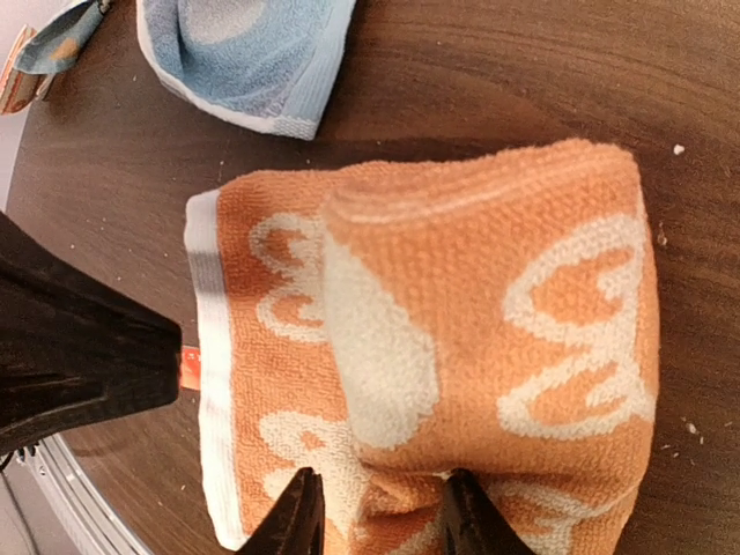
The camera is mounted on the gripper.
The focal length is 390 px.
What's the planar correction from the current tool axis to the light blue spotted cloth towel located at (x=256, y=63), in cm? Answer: 5.2 centimeters left, then 11.1 centimeters up.
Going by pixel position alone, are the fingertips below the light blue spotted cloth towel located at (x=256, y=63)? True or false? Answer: True.
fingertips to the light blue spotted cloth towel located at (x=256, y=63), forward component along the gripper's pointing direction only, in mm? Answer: Approximately 102 millimeters.
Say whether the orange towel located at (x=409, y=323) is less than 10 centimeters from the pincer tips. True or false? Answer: true
